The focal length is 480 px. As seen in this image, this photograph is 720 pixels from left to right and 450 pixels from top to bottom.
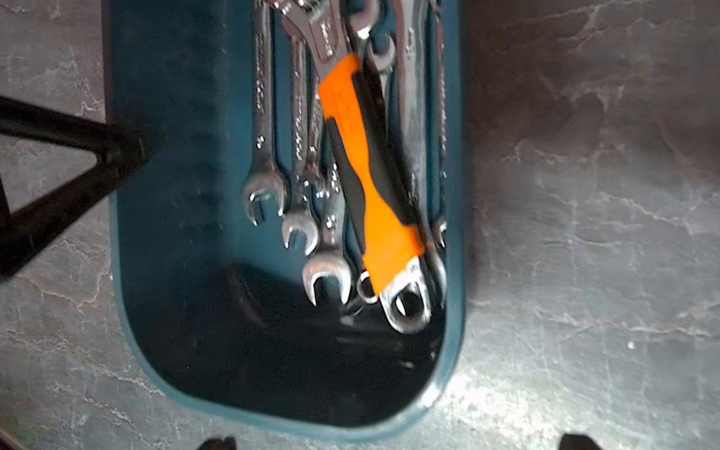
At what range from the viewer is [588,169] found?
19.4 centimetres

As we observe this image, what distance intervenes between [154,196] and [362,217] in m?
0.106

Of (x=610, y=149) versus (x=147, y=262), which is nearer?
(x=610, y=149)

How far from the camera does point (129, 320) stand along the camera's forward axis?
231 millimetres

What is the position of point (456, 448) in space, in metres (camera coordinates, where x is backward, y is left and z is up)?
(-0.230, -0.047, -0.098)

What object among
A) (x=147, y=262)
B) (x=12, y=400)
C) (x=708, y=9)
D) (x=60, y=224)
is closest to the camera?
(x=708, y=9)

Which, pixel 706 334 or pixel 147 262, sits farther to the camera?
pixel 147 262

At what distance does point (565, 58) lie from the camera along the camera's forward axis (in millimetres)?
195

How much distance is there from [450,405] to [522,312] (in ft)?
0.183

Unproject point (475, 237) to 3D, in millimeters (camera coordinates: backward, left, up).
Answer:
(-218, -54, -5)

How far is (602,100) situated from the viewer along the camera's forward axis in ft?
0.624

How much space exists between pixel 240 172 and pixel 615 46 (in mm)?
197

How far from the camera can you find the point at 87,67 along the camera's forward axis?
1.094 ft

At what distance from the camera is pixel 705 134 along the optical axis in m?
0.175

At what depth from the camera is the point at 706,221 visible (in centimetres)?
17.6

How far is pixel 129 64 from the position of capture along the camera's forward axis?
0.233 meters

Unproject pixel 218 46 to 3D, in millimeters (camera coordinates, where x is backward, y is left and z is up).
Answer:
(-270, 78, 94)

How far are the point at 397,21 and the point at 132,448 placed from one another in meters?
0.306

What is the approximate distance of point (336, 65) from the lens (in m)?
0.229

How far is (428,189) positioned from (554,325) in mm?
78

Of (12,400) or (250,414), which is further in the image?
(12,400)

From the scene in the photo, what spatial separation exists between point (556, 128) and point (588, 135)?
0.013 meters

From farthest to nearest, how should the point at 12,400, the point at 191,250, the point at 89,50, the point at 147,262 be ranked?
the point at 12,400
the point at 89,50
the point at 191,250
the point at 147,262
